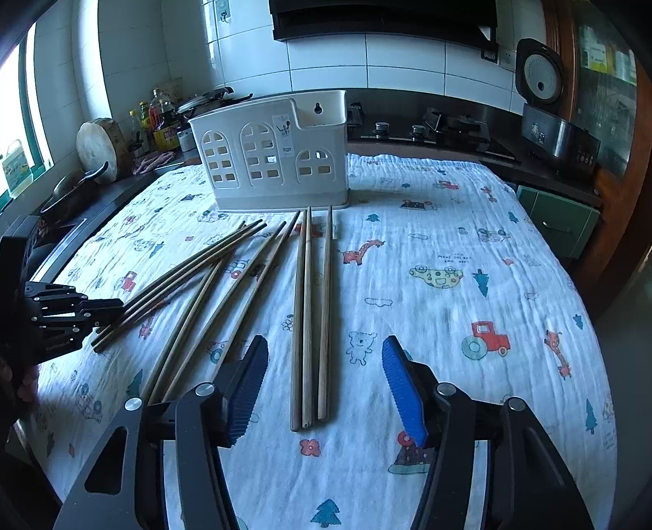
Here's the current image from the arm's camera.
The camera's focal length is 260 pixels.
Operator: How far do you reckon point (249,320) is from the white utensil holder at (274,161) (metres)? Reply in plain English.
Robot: As the crow flies, point (249,320) to the white utensil holder at (274,161) is 0.187 m.
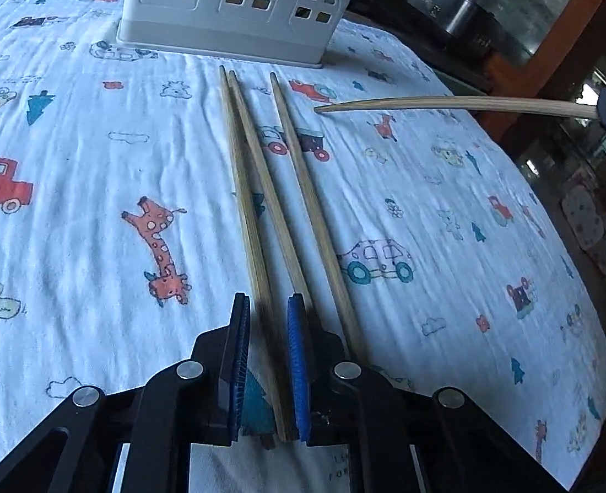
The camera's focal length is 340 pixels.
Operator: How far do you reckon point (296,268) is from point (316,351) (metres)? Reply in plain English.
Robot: As the crow flies, point (296,268) to point (316,351) is 0.065 m.
